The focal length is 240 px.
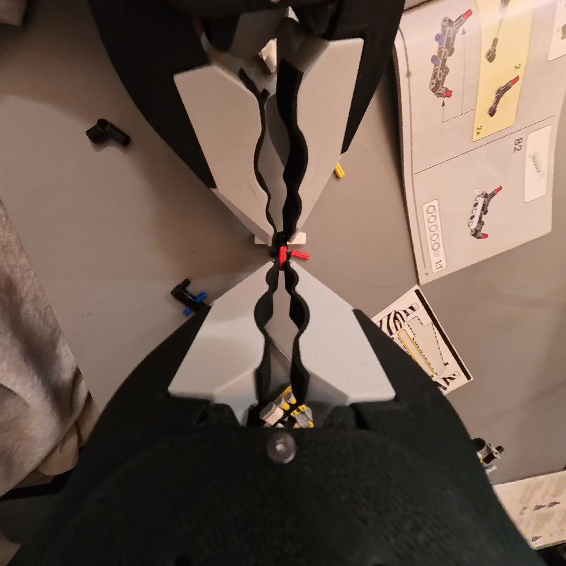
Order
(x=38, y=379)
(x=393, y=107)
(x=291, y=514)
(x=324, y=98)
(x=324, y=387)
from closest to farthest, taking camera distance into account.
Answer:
1. (x=291, y=514)
2. (x=324, y=387)
3. (x=324, y=98)
4. (x=393, y=107)
5. (x=38, y=379)

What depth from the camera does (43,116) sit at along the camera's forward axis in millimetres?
142

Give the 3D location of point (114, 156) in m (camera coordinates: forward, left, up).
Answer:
(0.154, 0.109, 0.081)

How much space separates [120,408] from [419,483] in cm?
6.9

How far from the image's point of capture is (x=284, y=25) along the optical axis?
0.290ft

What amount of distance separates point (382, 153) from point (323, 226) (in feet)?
0.221

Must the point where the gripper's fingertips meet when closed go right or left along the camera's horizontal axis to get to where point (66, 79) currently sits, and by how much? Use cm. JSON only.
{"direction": "left", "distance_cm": 12.6}

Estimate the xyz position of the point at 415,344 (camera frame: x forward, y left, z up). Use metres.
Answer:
(0.240, -0.134, -0.062)

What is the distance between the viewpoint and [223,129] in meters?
0.087

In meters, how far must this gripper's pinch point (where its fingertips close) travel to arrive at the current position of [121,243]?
0.119

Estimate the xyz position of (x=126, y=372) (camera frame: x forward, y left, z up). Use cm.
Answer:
(20.6, 13.6, -7.7)

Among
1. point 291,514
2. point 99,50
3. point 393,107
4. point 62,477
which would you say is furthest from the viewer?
point 62,477

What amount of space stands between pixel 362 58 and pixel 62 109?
0.564ft

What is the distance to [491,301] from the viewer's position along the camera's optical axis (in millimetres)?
235

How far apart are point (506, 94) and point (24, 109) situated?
308mm

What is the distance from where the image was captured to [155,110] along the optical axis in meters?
0.076

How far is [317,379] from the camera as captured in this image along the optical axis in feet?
0.223

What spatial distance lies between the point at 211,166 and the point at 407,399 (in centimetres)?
10.5

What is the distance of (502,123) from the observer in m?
0.173

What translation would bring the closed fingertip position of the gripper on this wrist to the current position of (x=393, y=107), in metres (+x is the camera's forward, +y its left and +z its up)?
(0.014, -0.077, 0.109)

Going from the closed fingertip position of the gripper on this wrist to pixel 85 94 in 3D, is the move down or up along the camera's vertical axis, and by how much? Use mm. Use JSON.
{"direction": "up", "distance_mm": 98}

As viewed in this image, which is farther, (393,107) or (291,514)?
(393,107)

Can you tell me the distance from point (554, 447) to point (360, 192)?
0.468 meters

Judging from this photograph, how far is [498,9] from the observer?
14.2 centimetres

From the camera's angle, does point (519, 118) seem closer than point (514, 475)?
Yes

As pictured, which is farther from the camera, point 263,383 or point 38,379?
point 38,379

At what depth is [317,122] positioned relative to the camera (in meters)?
0.095
